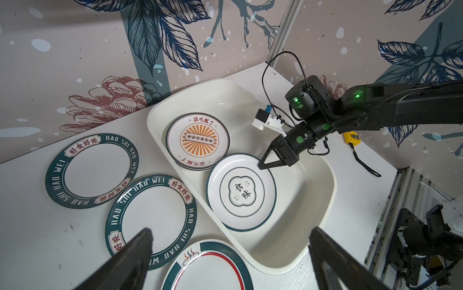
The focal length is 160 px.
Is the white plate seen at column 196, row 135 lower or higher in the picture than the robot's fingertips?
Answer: higher
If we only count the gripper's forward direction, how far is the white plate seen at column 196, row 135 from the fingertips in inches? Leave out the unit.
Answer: 14.9
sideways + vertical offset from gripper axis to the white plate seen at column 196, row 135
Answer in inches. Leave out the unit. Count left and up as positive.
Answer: +3.9, -4.5
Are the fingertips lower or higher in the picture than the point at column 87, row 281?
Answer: higher
